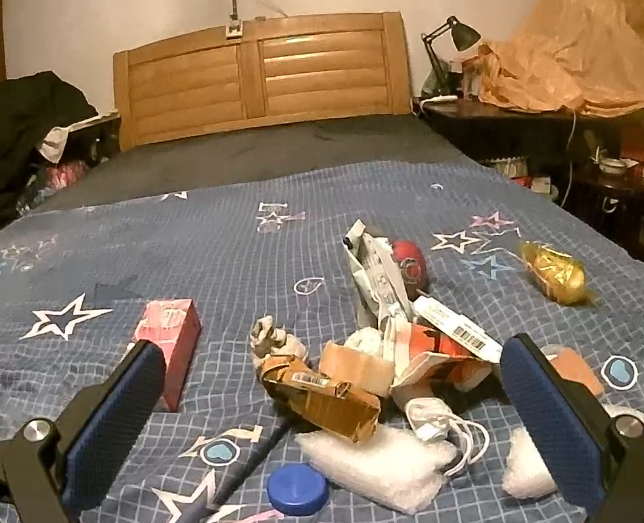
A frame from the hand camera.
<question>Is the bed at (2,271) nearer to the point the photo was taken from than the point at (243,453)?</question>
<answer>no</answer>
